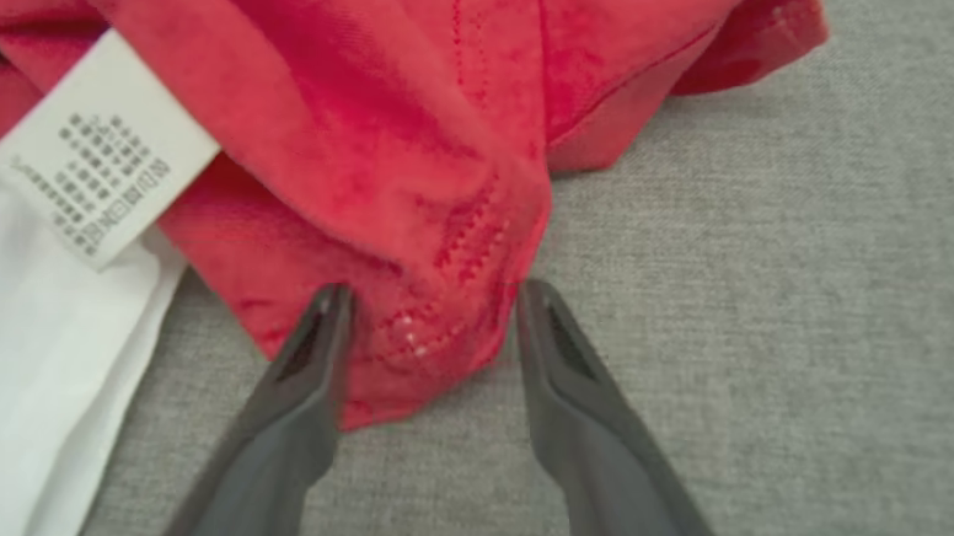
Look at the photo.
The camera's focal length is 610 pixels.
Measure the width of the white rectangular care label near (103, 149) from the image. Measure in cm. Roughly 3.0 centimetres.
